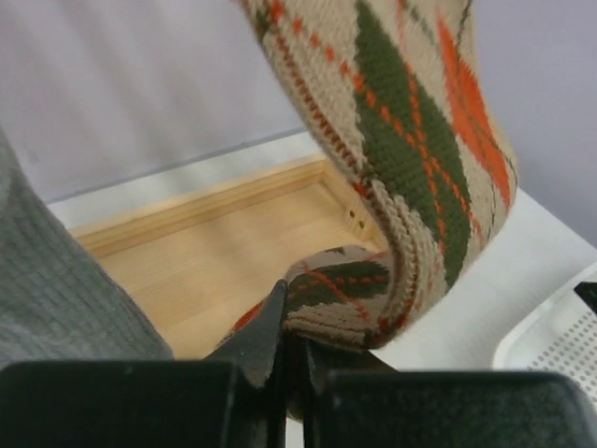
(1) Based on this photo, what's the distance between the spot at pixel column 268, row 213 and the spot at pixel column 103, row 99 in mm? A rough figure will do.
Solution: 252
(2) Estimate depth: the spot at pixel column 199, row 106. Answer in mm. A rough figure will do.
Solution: 611
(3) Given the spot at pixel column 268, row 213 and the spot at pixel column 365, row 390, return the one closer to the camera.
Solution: spot at pixel column 365, row 390
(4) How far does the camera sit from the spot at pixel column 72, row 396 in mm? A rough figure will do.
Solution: 32
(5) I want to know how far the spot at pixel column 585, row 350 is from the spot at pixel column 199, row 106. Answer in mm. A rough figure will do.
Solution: 601
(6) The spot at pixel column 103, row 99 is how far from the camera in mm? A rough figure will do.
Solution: 521
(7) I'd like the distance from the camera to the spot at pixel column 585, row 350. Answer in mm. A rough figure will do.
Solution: 507
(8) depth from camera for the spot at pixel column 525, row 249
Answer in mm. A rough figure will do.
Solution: 617
